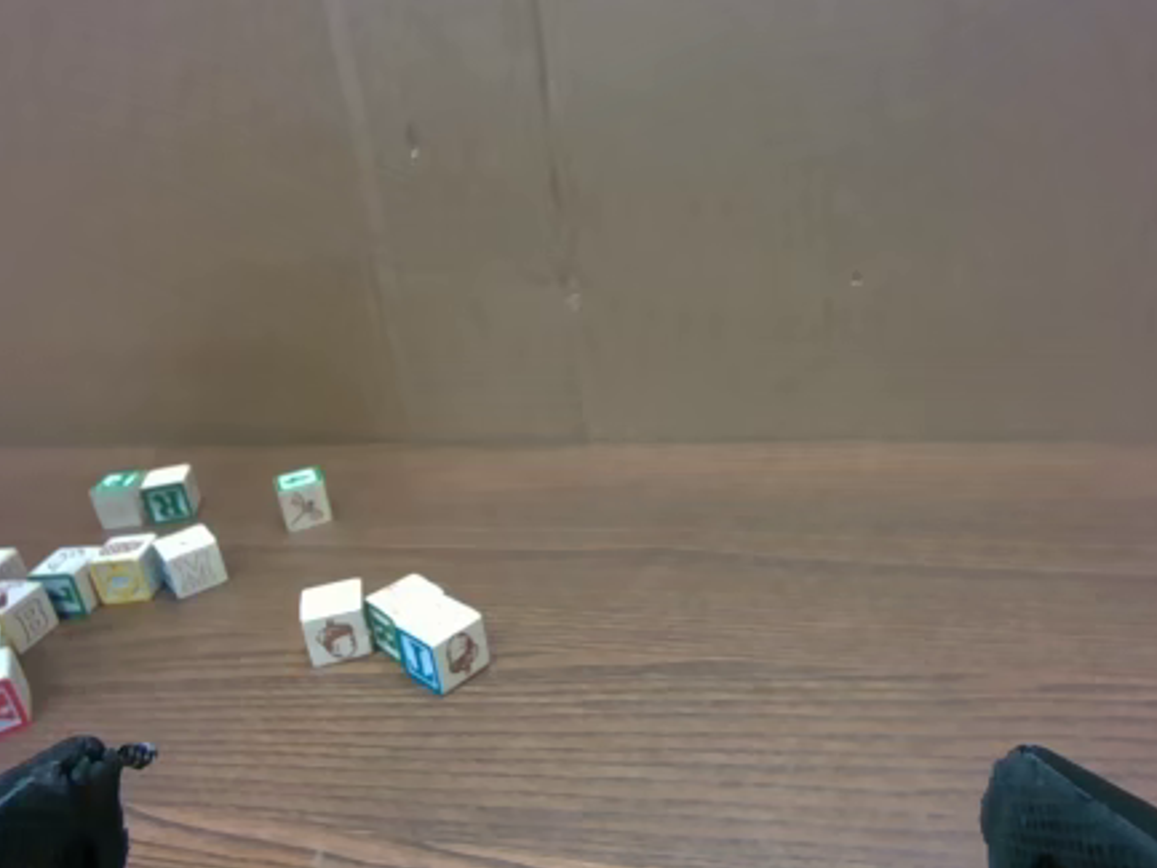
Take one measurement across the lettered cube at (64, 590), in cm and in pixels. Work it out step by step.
Actual size ≈ 4.1 cm
Opposite edges: (64, 548), (64, 618)
Size in pixels = 618 − 548 = 70 px
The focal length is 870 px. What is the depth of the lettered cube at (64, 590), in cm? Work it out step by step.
Depth = focal length × actual size / size in pixels = 870 × 4.1 / 70 = 51.0 cm
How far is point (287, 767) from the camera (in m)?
0.37
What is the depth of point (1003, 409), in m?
0.57
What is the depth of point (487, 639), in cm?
41.6
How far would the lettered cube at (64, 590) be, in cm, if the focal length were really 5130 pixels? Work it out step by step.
Depth = focal length × actual size / size in pixels = 5130 × 4.1 / 70 = 300.5 cm
